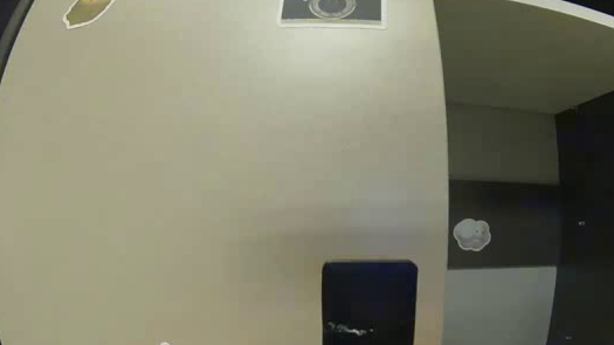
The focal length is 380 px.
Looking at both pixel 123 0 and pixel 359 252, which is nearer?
pixel 359 252

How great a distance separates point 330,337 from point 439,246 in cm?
6.2

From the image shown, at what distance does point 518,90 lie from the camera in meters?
0.380

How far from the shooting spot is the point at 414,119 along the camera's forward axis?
0.149 meters

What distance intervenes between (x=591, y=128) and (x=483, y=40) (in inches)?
9.05

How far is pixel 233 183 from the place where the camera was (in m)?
0.153

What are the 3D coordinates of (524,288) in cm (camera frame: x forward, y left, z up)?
(42.0, -29.5, -16.6)

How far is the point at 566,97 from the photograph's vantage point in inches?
14.74

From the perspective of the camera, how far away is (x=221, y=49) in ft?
0.539

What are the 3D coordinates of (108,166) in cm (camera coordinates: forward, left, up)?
(16.0, 9.4, 0.7)

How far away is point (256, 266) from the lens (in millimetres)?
147

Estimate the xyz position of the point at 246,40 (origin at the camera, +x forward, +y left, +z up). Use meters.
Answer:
(0.164, 0.028, 0.071)

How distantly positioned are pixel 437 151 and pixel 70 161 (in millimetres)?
172

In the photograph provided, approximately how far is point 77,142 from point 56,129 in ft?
0.064

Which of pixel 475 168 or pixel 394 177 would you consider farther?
pixel 475 168

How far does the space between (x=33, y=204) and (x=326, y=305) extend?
165 mm

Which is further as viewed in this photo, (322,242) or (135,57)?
(135,57)

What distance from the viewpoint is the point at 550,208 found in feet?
1.419

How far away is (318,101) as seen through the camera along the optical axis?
0.155 m

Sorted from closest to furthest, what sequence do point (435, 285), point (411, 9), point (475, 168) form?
point (435, 285) < point (411, 9) < point (475, 168)

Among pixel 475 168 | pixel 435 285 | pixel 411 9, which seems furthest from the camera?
pixel 475 168

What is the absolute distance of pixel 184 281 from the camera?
0.489 feet

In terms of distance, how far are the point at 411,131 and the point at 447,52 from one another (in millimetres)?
206
